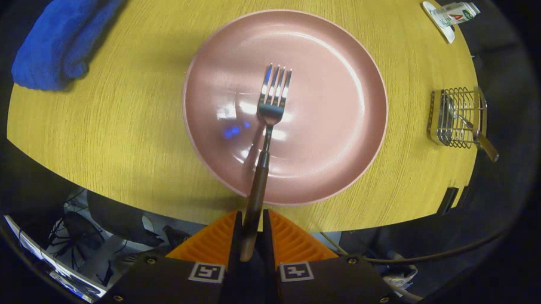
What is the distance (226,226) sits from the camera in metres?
0.124

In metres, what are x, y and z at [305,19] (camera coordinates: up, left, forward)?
(0.150, -0.039, 0.146)

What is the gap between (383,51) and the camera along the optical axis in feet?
0.672

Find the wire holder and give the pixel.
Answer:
[457,117]

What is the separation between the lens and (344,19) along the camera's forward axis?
18.6 cm

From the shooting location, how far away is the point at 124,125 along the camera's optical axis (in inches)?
6.10

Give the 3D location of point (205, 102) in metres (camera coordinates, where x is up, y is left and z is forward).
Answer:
(0.049, 0.057, 0.157)

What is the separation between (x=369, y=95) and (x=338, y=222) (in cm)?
18.1

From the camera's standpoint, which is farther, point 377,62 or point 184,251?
point 377,62

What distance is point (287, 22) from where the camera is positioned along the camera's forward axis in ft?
0.487

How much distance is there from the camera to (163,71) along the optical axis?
0.513 ft

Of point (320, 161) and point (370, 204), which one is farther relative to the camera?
point (370, 204)

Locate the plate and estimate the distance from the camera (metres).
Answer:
[334,93], 0.186 metres

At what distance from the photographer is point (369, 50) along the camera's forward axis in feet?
0.656

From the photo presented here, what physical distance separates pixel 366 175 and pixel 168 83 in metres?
0.255

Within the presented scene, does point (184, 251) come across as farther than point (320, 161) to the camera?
No

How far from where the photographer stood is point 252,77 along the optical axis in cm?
16.7

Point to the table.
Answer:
[137, 112]

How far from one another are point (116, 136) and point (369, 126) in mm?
276

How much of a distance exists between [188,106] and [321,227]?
0.696ft
